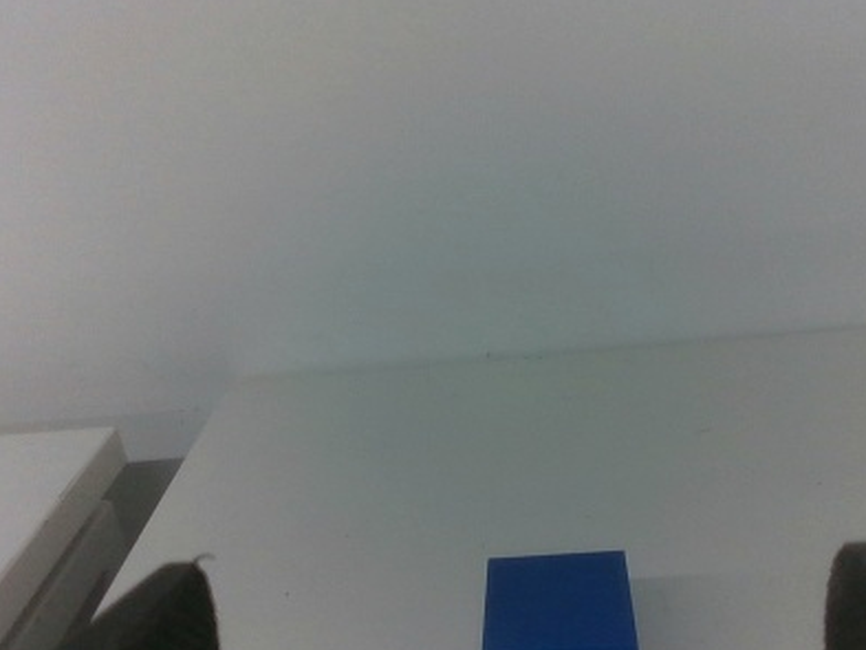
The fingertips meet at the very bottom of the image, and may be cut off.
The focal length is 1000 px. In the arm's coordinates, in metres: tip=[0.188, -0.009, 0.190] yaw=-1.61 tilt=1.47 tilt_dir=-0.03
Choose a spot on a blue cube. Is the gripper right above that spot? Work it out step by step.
Blue cube: pixel (560, 624)
Going straight down, the gripper lands: below the picture
Offset right in the picture ≈ 0.011 m
Offset up in the picture ≈ 0.155 m
Picture right, in the arm's axes = (cos(yaw), sin(yaw)) = (cos(-1.61), sin(-1.61)) = (-0.039, -0.999)
Picture up, in the arm's axes = (-sin(yaw), cos(yaw)) = (0.999, -0.039)
Move = offset right × picture right + offset up × picture up = 0.011 × (-0.039, -0.999) + 0.155 × (0.999, -0.039) = (0.154, -0.017) m
Target = tip + move = (0.188, -0.009) + (0.154, -0.017) = (0.342, -0.026) m
Length of the move = √(0.154² + (-0.017)²) = 0.155 m
Lined up (within 0.02 m)? 0.155 ≥ 0.02, so no
